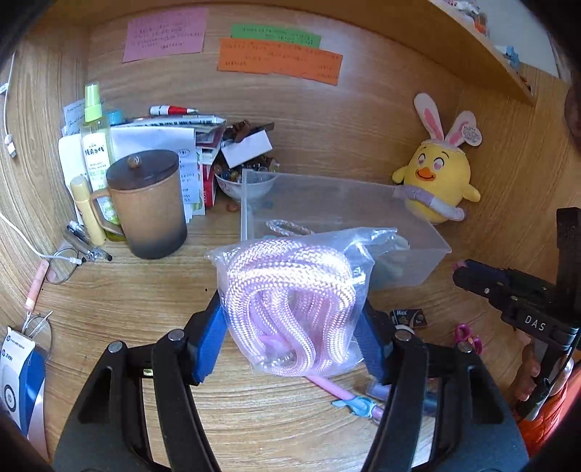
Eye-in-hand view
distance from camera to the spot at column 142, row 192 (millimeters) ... 183
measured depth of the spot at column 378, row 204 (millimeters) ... 369
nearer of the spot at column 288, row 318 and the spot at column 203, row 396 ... spot at column 288, row 318
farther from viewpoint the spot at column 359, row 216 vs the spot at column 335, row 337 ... spot at column 359, row 216
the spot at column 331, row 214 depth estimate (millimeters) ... 370
